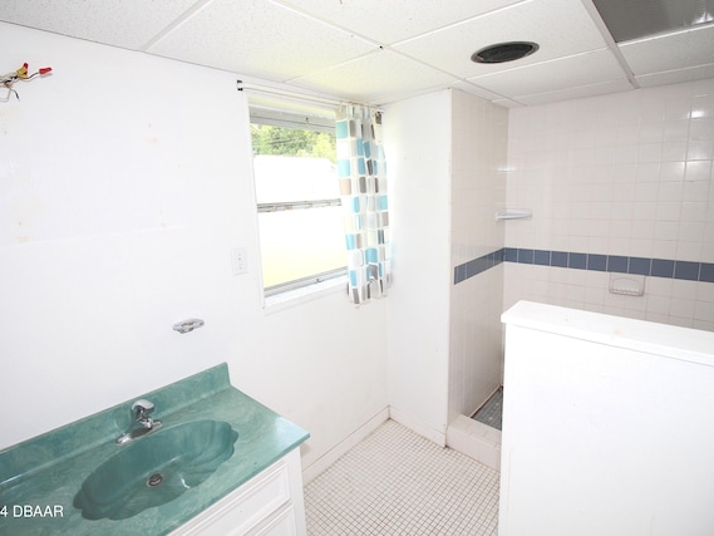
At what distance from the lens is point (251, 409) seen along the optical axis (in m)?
1.56

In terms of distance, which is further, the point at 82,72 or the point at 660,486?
the point at 82,72

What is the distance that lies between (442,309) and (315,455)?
1191 millimetres

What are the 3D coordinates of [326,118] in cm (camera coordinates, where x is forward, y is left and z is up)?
(233, 19, 93)

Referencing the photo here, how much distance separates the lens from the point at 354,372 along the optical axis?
2.49 m

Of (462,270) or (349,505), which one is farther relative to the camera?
(462,270)

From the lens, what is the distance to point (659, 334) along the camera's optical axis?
0.95 metres

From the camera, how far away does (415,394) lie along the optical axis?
2612mm

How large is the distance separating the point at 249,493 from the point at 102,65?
155 centimetres

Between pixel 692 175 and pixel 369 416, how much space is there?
2535 mm

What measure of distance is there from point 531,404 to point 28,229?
171 centimetres

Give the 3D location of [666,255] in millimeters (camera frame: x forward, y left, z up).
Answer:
(2309, -1956, 79)

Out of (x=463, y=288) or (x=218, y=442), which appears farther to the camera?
(x=463, y=288)

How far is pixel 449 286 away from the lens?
232 cm

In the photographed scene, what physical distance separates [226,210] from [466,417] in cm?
207

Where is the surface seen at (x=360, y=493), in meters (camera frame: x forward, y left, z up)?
(2.13, -0.02, -1.30)

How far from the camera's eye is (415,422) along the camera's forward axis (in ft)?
8.65

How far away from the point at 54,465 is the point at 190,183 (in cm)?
112

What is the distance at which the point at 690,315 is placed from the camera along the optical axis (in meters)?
2.27

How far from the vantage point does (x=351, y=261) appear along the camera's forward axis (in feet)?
7.42

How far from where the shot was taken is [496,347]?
9.87ft

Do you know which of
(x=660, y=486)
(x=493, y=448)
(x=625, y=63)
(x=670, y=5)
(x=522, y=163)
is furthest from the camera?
(x=522, y=163)

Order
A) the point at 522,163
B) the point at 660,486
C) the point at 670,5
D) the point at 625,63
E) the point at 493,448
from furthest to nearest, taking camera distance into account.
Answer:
the point at 522,163, the point at 493,448, the point at 625,63, the point at 670,5, the point at 660,486
